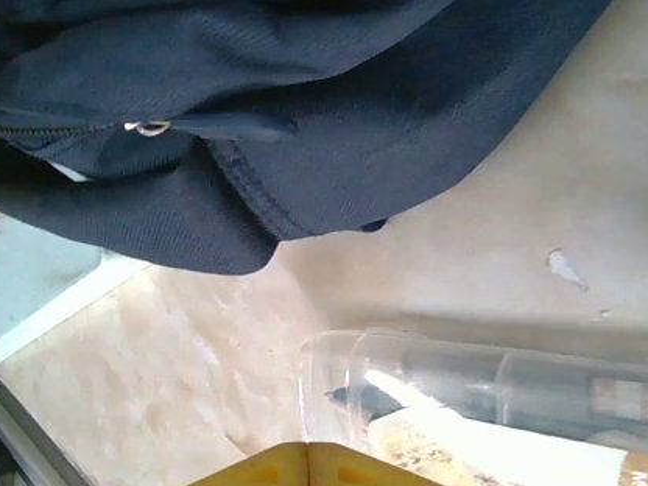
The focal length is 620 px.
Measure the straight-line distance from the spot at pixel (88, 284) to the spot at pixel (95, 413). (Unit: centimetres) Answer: 7.9 cm
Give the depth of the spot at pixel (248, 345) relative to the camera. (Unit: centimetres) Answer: 22.5 cm
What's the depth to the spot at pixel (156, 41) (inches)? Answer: 4.7 in
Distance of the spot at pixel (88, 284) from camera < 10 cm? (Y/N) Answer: N
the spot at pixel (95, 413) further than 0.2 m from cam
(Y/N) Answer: Y
